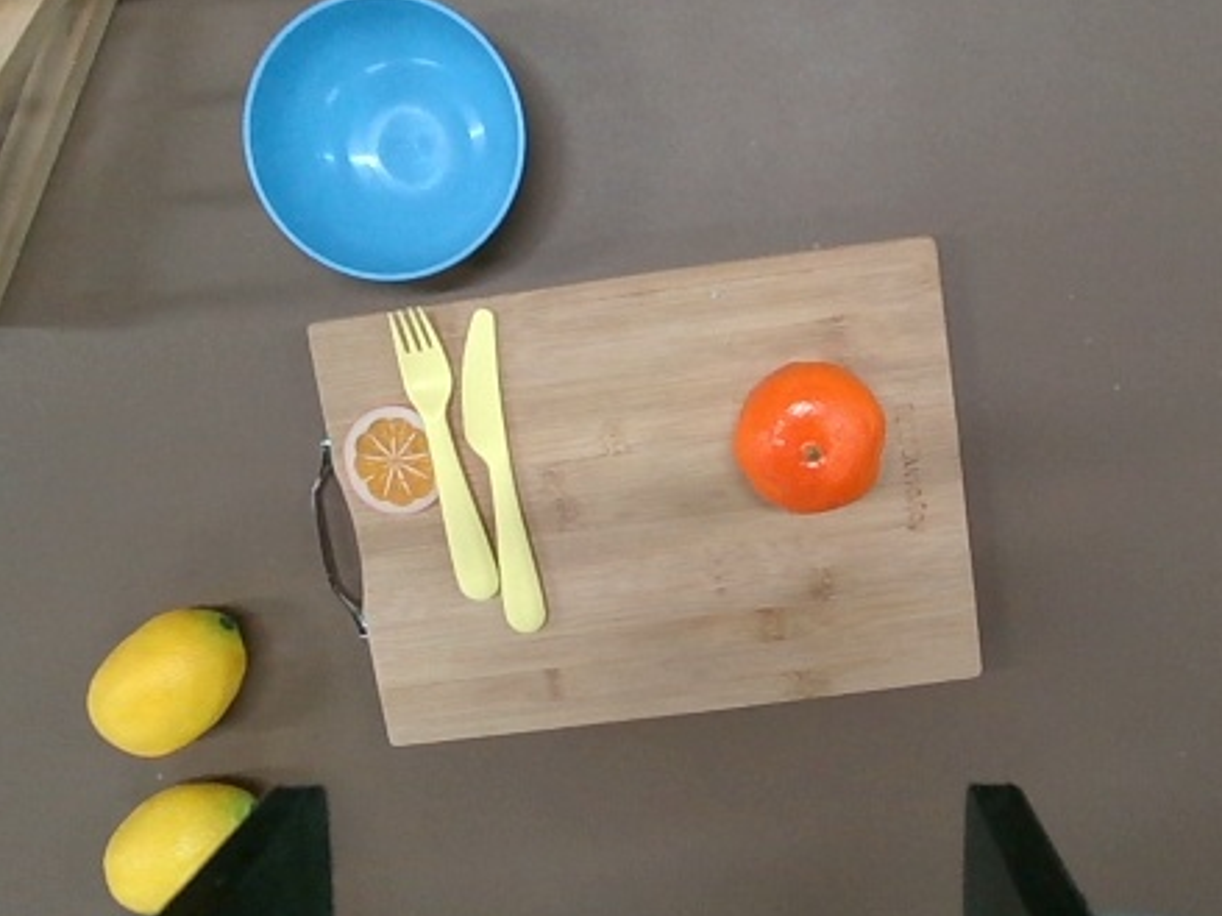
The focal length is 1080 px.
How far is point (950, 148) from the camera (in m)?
0.556
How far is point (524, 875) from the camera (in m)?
0.620
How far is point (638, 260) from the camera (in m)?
0.568
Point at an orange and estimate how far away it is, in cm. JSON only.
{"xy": [811, 419], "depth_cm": 50.4}
